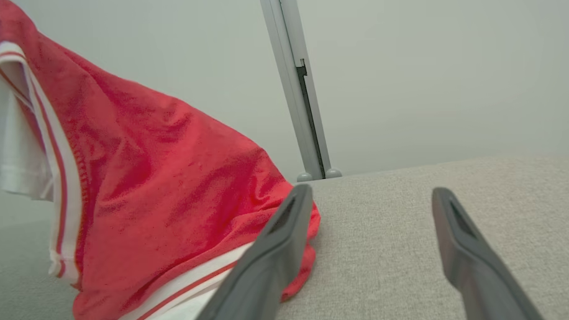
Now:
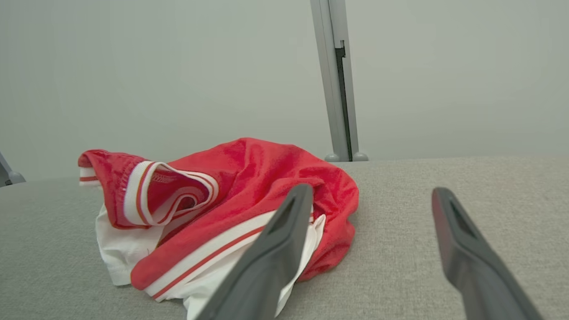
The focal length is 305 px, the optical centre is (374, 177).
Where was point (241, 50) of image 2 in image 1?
[200, 76]
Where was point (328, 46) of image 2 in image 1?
[289, 66]
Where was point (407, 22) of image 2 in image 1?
[364, 36]
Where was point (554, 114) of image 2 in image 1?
[518, 114]
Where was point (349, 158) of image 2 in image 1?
[322, 175]
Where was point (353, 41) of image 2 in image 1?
[312, 60]
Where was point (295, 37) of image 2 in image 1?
[253, 59]
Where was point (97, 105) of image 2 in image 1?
hidden
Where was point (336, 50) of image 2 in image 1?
[297, 68]
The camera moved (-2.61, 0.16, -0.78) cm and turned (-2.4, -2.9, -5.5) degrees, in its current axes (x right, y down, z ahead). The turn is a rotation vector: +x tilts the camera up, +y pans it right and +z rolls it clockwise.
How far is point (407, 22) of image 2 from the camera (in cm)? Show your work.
Match in image 1: (364, 36)
Lens distortion: small
Without the rotation = (364, 36) rotated by (2.4, 2.9, 5.5) degrees = (394, 21)
Shift in x = 394 - 407 = -13 px
Pixels from centre = 394 - 374 = 20 px
Depth = (focal length × move right - pixels from centre × move ahead) / shift = (305 × (-2.61) - 20 × (-0.78)) / (-13) = (-796.05 - (-15.6)) / (-13) = -780.45 / (-13) = 60.0 cm
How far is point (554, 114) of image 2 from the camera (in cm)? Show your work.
Match in image 1: (518, 114)
Lens distortion: small
Without the rotation = (518, 114) rotated by (2.4, 2.9, 5.5) degrees = (545, 114)
Shift in x = 545 - 554 = -9 px, too small to triangulate
Depth by eye ≈ 67.4 cm
